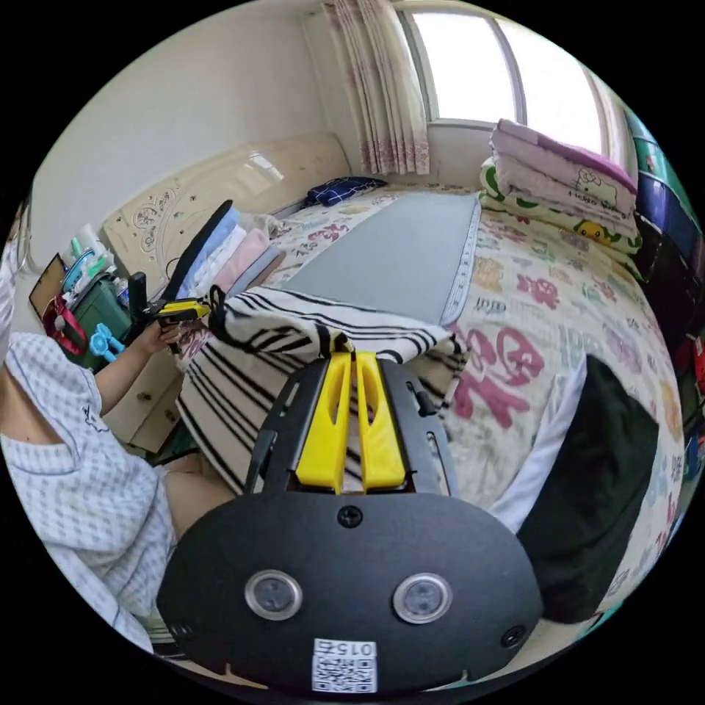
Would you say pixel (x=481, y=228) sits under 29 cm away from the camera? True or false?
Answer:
false
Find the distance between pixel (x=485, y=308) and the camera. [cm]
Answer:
roughly 41.8 cm
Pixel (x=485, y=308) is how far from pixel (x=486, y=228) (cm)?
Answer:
roughly 58.0 cm
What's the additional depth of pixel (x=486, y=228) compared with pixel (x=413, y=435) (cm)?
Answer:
roughly 60.2 cm
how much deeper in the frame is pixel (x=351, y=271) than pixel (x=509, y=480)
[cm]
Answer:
roughly 37.0 cm
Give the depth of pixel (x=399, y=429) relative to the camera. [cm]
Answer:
roughly 7.3 cm
